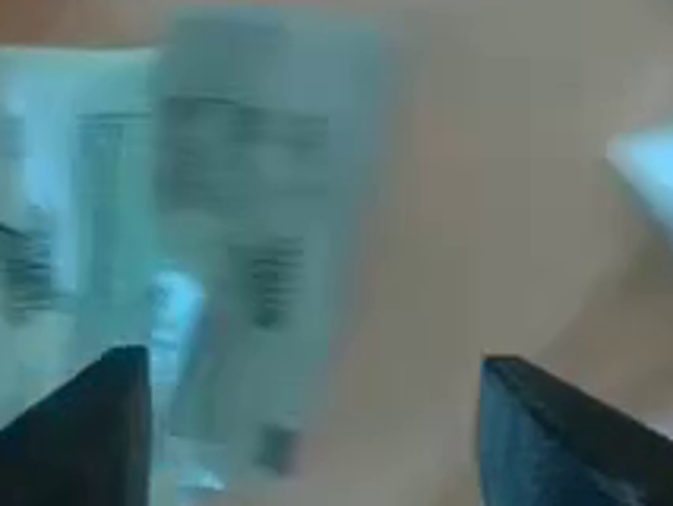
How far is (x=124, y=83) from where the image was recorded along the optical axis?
0.124 m

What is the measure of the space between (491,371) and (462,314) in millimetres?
49

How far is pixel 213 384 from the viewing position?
0.459ft

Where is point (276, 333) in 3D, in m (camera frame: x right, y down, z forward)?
(-0.009, 0.011, 0.143)

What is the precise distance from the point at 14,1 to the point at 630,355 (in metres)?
0.110

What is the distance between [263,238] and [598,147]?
5.3cm

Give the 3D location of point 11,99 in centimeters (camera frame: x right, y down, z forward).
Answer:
(-3.9, -1.8, 12.0)

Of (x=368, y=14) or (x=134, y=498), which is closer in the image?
(x=134, y=498)

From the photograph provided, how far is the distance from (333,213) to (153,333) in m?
0.030

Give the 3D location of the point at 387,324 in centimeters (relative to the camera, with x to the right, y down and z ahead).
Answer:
(0.7, 1.0, 15.0)

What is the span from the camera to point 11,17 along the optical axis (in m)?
0.118

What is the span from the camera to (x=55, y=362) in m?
0.130

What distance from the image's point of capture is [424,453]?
0.160 m

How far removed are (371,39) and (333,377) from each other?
0.048m

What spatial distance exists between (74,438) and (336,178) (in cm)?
6.7

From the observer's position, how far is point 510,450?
0.099 metres

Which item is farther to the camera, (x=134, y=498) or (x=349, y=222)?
(x=349, y=222)

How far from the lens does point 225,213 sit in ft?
0.438

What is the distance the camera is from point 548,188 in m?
0.154

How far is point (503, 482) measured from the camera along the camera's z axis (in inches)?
3.93
